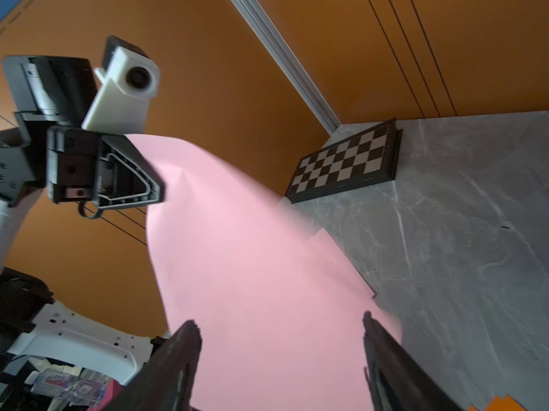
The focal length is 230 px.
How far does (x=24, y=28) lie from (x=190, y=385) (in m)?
0.81

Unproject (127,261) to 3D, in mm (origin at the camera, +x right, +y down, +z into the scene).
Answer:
(-443, 157, 712)

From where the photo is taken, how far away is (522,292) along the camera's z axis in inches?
9.91

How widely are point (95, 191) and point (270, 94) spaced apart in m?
0.64

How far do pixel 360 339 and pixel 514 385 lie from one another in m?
0.17

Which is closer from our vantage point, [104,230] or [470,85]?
[470,85]

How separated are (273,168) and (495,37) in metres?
0.60

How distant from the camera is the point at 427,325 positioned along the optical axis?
296mm

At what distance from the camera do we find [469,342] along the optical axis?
0.26 metres

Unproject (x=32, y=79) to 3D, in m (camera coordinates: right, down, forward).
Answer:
(-0.244, -0.119, 0.236)

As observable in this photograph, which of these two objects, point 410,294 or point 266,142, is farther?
point 266,142

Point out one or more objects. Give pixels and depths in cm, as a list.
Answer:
- checkered board (345,164): 57.2 cm

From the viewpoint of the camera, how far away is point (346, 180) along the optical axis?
535 millimetres

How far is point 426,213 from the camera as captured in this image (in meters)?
0.39

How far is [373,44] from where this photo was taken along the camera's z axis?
0.49 meters

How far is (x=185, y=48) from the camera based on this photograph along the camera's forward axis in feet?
2.09

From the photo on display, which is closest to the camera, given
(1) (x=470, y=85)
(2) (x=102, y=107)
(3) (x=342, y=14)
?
(2) (x=102, y=107)

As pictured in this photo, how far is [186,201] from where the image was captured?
188mm
